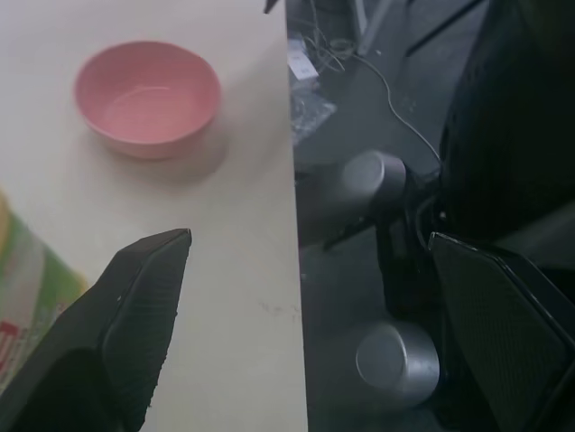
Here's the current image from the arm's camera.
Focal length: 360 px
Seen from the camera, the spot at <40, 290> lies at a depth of 7.5 inches.
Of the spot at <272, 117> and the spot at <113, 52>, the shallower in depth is the spot at <113, 52>.
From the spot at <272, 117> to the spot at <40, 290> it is 11.5 inches.
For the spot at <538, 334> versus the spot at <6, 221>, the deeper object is the spot at <6, 221>.
